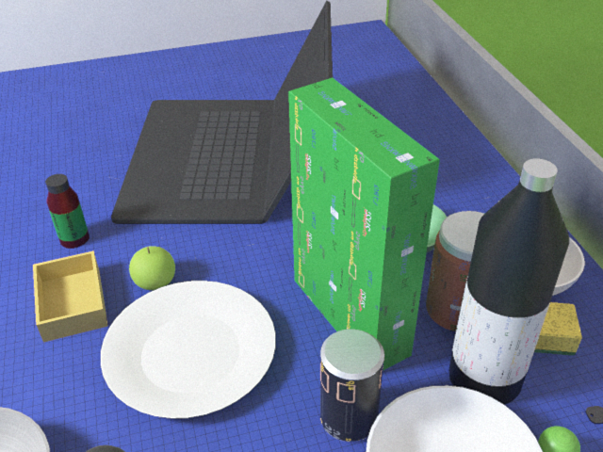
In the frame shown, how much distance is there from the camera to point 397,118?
1.27m

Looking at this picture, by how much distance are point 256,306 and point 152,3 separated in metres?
0.83

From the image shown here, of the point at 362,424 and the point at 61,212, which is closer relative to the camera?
the point at 362,424

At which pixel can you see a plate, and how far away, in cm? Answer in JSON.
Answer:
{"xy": [187, 349], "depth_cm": 85.9}

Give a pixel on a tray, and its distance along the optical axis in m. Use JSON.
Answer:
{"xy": [68, 297], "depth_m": 0.933}

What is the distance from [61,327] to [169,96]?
613mm

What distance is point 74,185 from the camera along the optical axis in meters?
1.13

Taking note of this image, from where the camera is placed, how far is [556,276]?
2.203 ft

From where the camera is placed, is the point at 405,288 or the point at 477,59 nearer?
the point at 405,288

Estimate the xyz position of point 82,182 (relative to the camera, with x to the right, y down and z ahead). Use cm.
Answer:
(-36.6, -7.3, 113.5)

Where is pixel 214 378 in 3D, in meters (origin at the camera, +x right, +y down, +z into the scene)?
(-0.106, 0.185, 0.825)

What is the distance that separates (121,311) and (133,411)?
0.536 feet

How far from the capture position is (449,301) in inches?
33.24

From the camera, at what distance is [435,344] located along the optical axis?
86.5 cm

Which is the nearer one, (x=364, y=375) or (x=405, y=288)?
(x=364, y=375)

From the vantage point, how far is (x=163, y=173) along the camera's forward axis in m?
1.13

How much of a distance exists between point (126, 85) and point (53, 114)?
16.2cm

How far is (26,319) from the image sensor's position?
90.7cm

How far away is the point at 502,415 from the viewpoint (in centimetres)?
73.8
